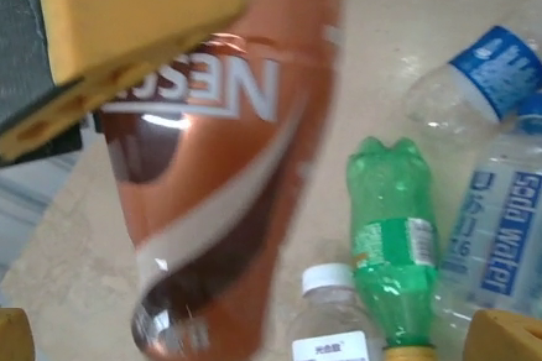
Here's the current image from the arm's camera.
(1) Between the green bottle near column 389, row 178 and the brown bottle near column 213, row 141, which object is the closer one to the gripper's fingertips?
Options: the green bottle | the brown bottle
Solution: the brown bottle
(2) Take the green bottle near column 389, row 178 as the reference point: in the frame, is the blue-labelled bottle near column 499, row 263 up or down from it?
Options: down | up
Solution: down
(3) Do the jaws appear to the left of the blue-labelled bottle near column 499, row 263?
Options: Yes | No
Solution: Yes
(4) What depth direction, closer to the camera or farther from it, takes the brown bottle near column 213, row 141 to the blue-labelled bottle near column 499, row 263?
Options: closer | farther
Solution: farther
